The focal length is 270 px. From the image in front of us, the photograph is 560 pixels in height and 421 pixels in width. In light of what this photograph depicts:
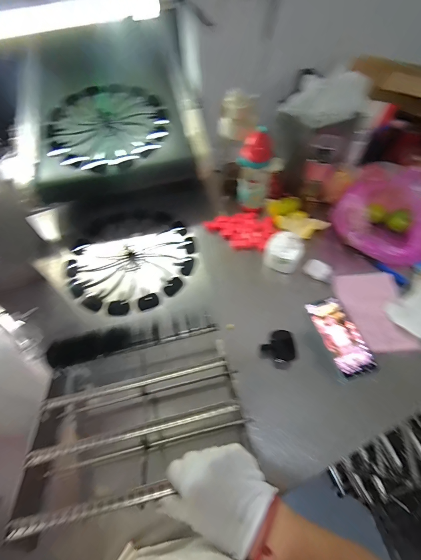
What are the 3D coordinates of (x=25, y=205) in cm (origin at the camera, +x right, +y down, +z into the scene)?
(-45.1, -18.3, 65.1)

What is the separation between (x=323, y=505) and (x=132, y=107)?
149.9 cm

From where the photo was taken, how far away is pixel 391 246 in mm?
614

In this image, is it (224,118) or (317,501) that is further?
(317,501)

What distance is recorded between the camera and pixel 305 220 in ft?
2.212

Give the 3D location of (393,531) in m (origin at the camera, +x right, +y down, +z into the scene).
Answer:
(0.609, 0.838, 0.888)

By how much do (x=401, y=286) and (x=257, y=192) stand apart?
1.341 feet

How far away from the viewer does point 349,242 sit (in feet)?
2.062

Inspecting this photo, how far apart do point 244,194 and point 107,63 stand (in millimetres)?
559

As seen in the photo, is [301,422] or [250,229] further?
[250,229]

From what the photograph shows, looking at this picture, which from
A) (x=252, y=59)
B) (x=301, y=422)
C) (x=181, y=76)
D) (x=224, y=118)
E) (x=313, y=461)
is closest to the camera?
(x=313, y=461)

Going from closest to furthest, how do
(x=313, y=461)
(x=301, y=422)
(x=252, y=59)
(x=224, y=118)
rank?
1. (x=313, y=461)
2. (x=301, y=422)
3. (x=224, y=118)
4. (x=252, y=59)

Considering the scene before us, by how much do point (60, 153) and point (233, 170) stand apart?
463 millimetres

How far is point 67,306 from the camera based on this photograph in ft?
1.999

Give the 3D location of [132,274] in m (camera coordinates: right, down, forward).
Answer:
(-0.190, -0.014, 0.653)

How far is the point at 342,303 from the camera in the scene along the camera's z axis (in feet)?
1.883

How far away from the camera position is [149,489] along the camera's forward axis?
12.77 inches

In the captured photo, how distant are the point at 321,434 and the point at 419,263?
16.93 inches

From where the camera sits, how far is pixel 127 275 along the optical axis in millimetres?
652

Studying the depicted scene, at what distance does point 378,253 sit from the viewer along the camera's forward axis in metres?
0.612

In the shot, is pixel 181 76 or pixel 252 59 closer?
pixel 252 59

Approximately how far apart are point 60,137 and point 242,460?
847 millimetres

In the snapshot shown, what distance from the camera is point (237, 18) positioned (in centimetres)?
65.5
